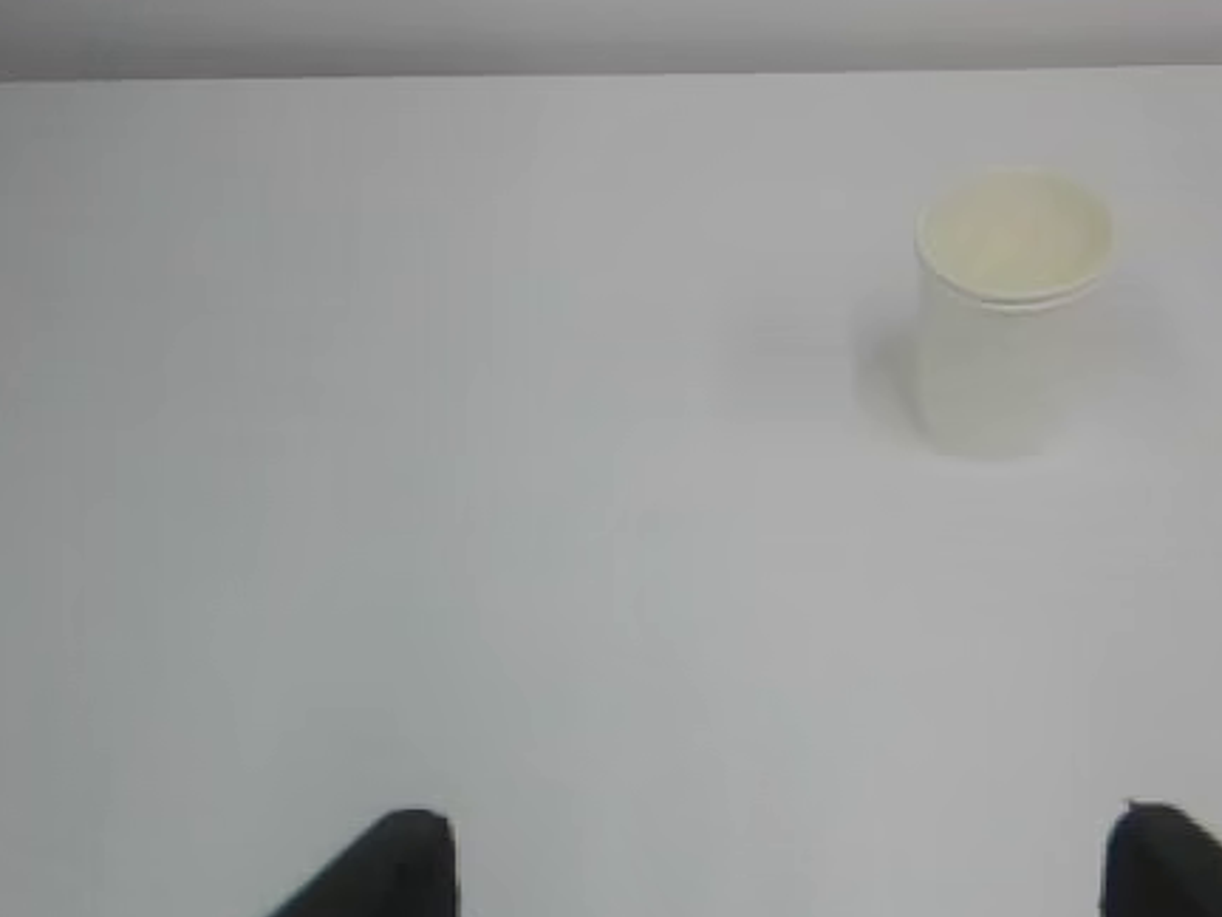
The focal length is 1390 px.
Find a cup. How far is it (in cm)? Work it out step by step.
Position in the image: (1016, 244)
Endpoints: (1010, 457), (1016, 172)
Span in pixels = √((1016 - 1010)² + (457 - 172)²) = 285 px
Real span ≈ 10.3 cm
Distance = focal length · real span / span in pixels = 1390 · 10.3 / 285 = 50.2 cm
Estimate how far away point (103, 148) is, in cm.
64.9
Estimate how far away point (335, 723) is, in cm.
43.9
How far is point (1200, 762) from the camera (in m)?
0.43
